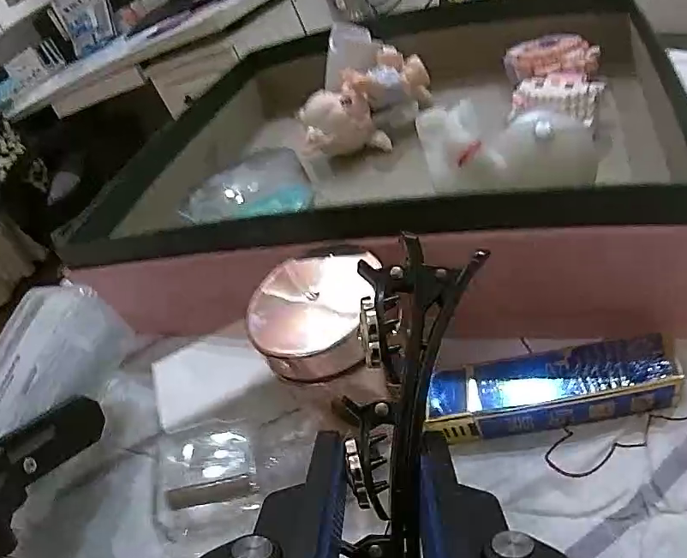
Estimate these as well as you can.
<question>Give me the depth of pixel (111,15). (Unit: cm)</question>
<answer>180.3 cm</answer>
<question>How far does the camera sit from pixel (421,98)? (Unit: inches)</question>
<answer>11.7 in</answer>
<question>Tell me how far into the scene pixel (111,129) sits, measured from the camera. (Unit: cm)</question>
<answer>177.2 cm</answer>
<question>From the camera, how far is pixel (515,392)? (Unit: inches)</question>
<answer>5.8 in</answer>
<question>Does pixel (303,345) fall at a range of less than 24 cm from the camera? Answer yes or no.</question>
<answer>yes</answer>
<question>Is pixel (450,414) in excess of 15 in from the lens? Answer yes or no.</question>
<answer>no</answer>
